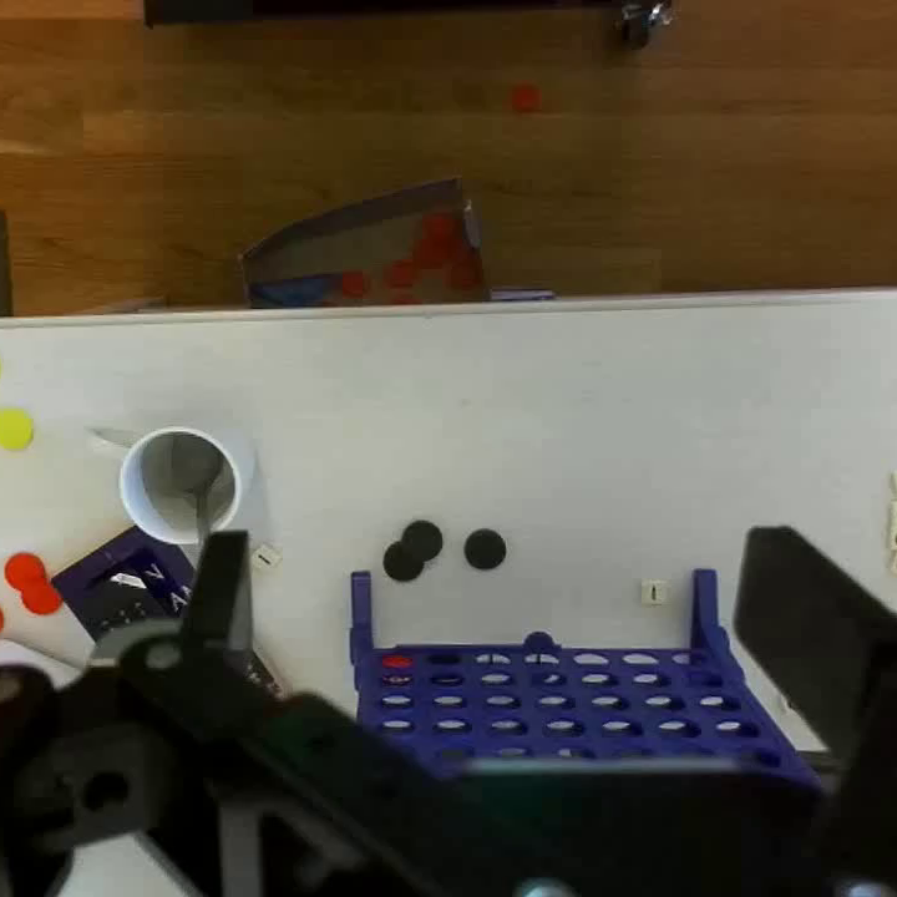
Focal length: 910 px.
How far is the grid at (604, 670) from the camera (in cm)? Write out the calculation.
Actual size ≈ 27.0 cm
Endpoints: (351, 661), (743, 675)
Size in pixels = sqrt((743 - 351)^2 + (675 - 661)^2) = 392 px
Depth = focal length * actual size / size in pixels = 910 * 27.0 / 392 = 62.7 cm
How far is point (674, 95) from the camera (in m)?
1.181
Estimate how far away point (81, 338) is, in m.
0.676
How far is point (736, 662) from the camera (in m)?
0.686
